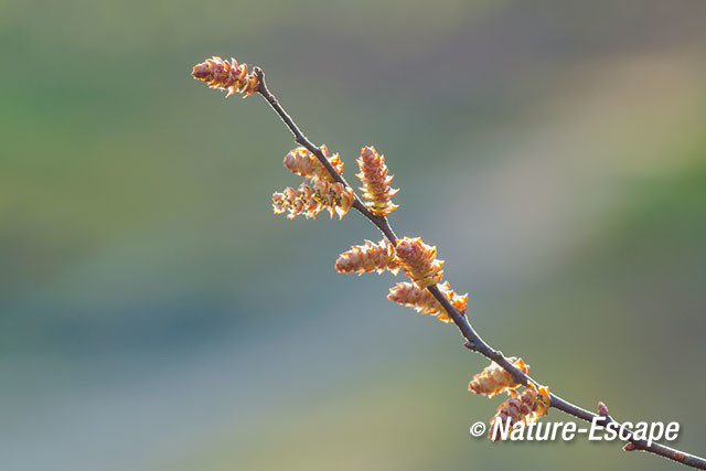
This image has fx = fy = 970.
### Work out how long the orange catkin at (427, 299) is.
0.012 metres

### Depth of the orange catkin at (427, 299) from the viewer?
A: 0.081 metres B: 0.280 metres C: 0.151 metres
C

